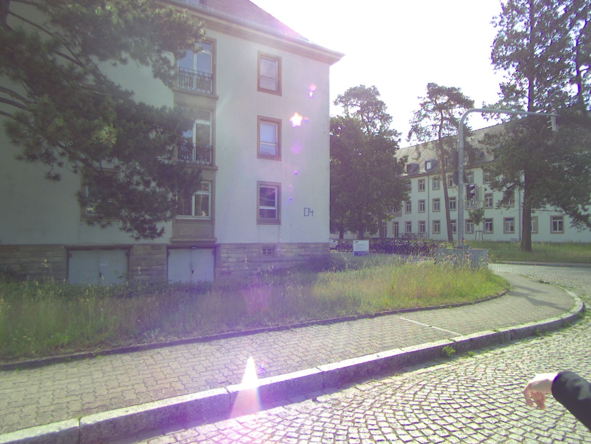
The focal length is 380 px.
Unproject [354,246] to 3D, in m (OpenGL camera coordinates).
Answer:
(3.75, -1.47, -24.21)

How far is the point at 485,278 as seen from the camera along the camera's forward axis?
10944 mm

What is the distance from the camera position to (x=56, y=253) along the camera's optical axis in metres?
15.4

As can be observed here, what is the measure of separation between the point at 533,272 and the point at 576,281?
2.57 metres

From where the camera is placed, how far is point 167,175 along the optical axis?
41.2 ft

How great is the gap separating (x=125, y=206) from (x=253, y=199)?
34.9ft

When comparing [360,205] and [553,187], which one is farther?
[360,205]

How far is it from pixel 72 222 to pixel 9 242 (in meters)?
2.30

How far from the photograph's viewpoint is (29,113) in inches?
266

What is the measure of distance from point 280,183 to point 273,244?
3307mm

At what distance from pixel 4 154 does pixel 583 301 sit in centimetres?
1980

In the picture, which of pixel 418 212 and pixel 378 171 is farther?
pixel 418 212

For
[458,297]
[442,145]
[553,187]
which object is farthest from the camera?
[442,145]

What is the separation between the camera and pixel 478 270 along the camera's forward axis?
12308 millimetres

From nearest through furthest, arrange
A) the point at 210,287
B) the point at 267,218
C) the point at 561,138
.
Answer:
the point at 210,287, the point at 267,218, the point at 561,138

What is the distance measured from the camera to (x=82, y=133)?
7.60m

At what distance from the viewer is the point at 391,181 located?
34.9 m

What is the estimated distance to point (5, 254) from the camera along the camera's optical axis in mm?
14456

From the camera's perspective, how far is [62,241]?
15.5 m

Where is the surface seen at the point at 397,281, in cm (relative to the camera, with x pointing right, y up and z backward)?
(237, -133, -887)

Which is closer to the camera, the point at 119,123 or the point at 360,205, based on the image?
the point at 119,123

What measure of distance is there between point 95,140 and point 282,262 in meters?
14.7

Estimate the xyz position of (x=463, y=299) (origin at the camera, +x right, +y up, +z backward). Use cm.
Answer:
(364, -161, -832)
